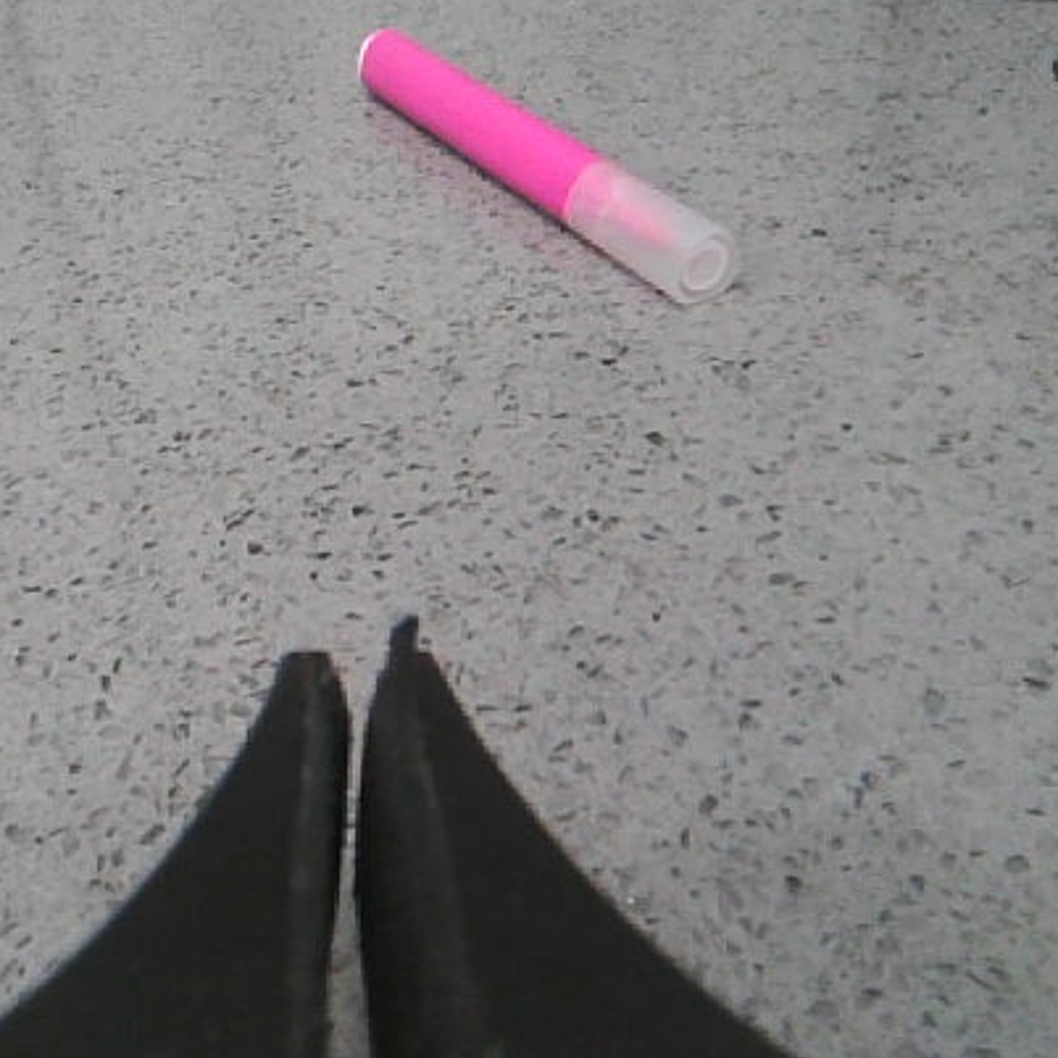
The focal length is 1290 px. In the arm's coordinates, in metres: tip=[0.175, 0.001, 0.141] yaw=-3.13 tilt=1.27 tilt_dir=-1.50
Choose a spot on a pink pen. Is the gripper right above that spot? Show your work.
Pink pen: at (540, 156)
Where the gripper would land: (414, 980)
Gap right in the image ≈ 0.033 m
Gap up in the image ≈ 0.169 m
Image right, in the arm's axes = (cos(yaw), sin(yaw)) = (cos(-3.13), sin(-3.13)) = (-1.000, -0.012)
Image up, in the arm's axes = (-sin(yaw), cos(yaw)) = (0.012, -1.000)
Move = gap right · image right + gap up · image up = 0.033 · (-1.000, -0.012) + 0.169 · (0.012, -1.000) = (-0.031, -0.169) m
Target = tip + move = (0.175, 0.001) + (-0.031, -0.169) = (0.144, -0.168) m
Distance to move = √((-0.031)² + (-0.169)²) = 0.172 m
Lined up (within 0.02 m)? 0.172 ≥ 0.02, so no
